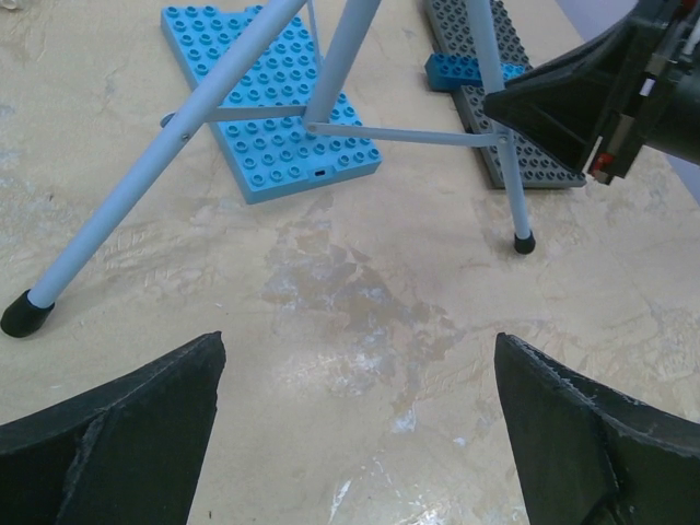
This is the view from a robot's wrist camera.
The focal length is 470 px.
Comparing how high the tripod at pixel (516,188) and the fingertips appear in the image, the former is higher.
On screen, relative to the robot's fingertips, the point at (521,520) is lower.
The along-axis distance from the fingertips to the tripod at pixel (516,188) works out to 23.0 centimeters.
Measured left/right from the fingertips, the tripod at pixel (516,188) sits 12.1 centimeters to the right.
